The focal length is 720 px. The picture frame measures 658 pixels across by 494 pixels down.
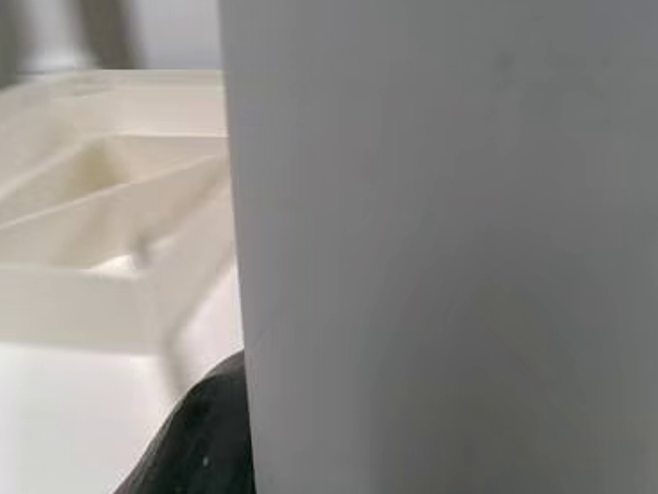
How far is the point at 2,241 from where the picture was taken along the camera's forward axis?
1.029 feet

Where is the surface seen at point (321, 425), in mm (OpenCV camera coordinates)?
(-1, 13, 54)

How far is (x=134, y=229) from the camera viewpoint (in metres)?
0.345

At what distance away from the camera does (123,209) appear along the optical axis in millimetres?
348

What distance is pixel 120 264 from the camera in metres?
0.329

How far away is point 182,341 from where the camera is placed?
260 mm

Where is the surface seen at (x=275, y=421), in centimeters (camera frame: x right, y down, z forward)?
(-0.4, 1.4, 5.7)

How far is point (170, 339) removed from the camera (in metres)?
0.263

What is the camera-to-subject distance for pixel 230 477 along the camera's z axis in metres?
0.061

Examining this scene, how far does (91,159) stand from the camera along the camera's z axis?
1.357 feet

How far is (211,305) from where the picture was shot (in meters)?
0.283
